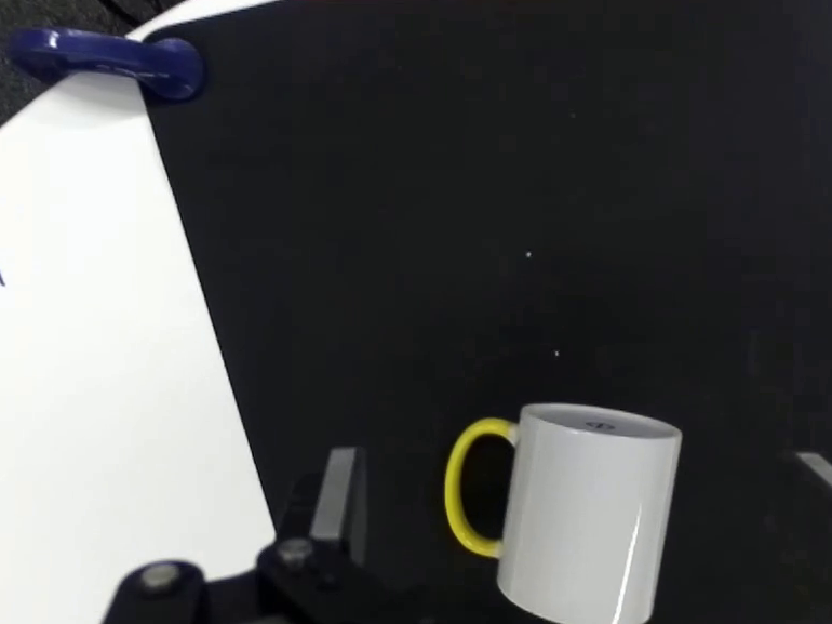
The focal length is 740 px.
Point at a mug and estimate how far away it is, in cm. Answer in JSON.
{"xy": [588, 517], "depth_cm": 34.9}
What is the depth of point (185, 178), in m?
0.392
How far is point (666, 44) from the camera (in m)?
0.391
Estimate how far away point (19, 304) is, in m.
0.400
